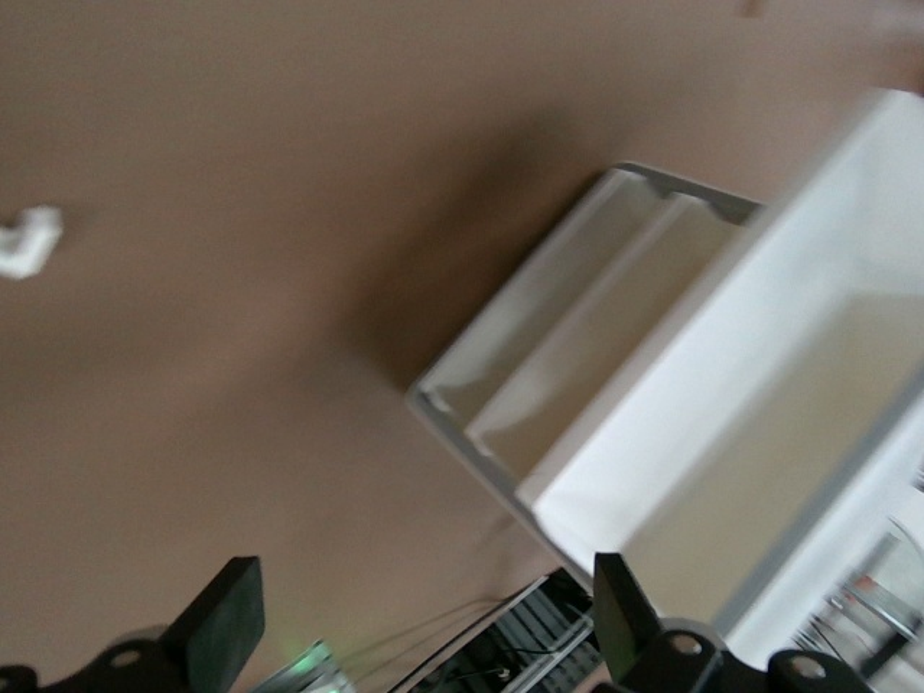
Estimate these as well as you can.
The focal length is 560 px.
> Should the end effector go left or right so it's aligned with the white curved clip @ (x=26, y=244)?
left
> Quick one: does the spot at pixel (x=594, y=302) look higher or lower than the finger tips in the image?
higher
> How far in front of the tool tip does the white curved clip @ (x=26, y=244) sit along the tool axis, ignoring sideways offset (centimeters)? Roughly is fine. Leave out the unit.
9
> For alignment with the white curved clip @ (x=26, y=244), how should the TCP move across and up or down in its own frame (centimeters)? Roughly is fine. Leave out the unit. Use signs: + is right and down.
-19, -10
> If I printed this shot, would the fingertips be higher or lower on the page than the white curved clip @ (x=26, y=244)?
lower
